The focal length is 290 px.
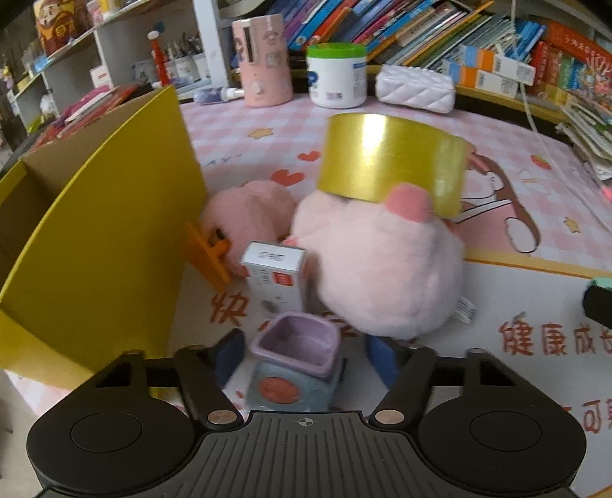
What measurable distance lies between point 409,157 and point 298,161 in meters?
0.201

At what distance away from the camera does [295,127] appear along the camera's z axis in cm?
36.0

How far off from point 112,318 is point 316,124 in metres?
0.347

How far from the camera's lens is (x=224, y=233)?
17.4 centimetres

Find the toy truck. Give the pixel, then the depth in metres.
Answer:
(293, 374), 0.116 metres

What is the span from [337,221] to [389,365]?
0.072 meters

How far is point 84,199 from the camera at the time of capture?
0.334ft

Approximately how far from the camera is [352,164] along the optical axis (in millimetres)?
130

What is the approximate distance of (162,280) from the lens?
17.7 cm

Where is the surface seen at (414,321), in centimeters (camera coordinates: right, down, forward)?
(4.8, 2.5, 12.0)

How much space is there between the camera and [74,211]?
0.311 feet

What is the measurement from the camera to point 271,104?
1.389 feet

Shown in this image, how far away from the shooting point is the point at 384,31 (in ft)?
1.303

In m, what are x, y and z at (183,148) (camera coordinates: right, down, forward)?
(-0.107, -0.100, 0.214)

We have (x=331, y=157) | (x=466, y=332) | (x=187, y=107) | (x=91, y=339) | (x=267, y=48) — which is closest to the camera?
(x=91, y=339)

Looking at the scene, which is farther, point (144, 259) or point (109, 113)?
point (109, 113)

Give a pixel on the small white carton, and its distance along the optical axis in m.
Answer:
(275, 280), 0.143 m

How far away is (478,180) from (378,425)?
297 millimetres

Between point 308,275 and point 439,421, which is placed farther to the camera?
point 308,275
